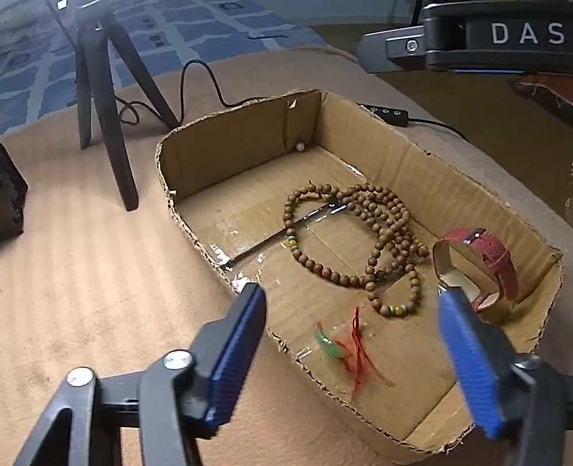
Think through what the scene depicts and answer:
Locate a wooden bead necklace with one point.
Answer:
(349,235)

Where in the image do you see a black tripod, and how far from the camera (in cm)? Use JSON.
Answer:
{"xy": [103, 98], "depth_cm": 24.8}

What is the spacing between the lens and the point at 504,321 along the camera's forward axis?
0.212 m

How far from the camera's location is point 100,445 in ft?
0.199

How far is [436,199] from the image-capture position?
254 mm

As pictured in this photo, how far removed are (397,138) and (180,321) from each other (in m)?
0.211

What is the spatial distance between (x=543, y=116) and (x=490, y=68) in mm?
1507

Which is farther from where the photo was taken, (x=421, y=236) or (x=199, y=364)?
(x=421, y=236)

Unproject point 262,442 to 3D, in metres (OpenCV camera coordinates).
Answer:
(-0.018, 0.117, 0.171)

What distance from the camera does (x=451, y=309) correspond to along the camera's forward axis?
0.098 meters

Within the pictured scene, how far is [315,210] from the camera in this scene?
10.91 inches

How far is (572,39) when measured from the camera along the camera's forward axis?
5.8 cm

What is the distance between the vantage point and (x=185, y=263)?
0.823ft

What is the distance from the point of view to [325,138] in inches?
12.81

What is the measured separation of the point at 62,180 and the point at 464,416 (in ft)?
1.259

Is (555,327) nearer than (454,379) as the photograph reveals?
No

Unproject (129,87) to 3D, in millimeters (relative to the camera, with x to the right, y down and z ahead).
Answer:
(-228, -194, 429)

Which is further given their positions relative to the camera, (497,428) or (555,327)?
(555,327)

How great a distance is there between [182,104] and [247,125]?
150mm

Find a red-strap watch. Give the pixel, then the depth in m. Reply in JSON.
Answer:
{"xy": [486, 264], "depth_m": 0.179}

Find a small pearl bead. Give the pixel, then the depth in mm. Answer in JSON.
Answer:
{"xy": [299, 146], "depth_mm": 327}

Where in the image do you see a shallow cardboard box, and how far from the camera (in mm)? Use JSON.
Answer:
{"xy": [212, 150], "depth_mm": 275}
